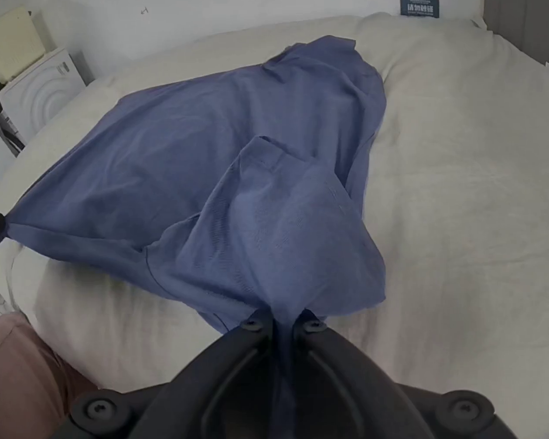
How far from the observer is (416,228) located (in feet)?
0.62

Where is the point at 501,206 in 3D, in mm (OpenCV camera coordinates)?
(215, -8, 170)

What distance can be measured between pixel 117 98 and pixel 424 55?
0.81 meters

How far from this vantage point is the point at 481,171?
0.644 ft

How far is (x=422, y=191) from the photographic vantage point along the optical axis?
0.677 ft

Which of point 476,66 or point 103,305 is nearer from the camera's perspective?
point 103,305

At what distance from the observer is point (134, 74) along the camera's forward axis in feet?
2.44

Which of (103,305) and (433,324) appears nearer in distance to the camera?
(433,324)

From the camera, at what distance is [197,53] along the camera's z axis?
0.68 m

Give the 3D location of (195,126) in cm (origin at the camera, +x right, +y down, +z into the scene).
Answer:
(-10.8, -12.4, 30.8)

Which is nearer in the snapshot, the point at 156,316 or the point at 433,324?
the point at 433,324

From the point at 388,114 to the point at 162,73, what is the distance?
2.183 feet

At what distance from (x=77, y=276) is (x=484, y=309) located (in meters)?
0.41

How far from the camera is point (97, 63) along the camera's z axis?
112.4 centimetres

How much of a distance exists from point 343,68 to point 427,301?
34.3 cm

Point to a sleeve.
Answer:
(286,220)

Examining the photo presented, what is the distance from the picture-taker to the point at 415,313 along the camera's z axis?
0.506 ft

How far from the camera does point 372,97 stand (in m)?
0.28
